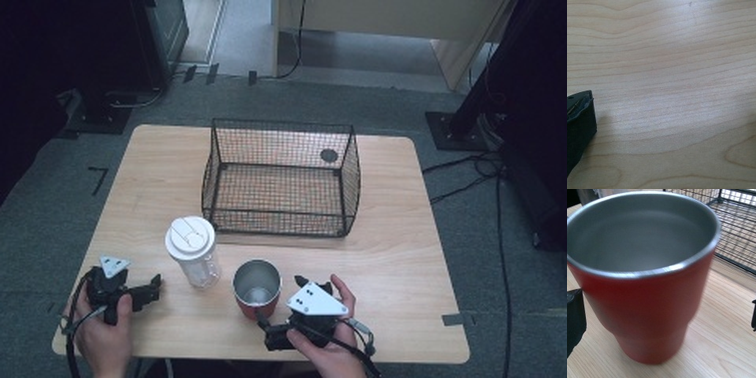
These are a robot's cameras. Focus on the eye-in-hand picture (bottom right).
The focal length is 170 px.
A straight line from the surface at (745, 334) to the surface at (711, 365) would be 2.3 in long.
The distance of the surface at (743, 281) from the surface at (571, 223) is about 9.6 in.
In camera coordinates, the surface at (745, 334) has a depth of 8.2 in.
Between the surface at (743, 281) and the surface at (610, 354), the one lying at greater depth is the surface at (743, 281).
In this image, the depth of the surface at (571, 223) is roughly 4.3 in.
